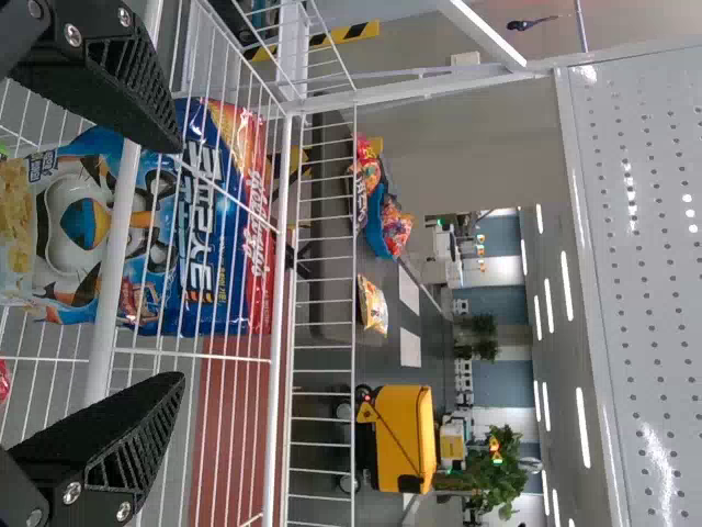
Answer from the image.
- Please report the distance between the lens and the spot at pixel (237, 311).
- about 50.2 cm
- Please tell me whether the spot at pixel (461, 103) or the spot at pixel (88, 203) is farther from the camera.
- the spot at pixel (461, 103)
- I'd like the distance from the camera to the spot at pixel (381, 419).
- about 325.3 cm
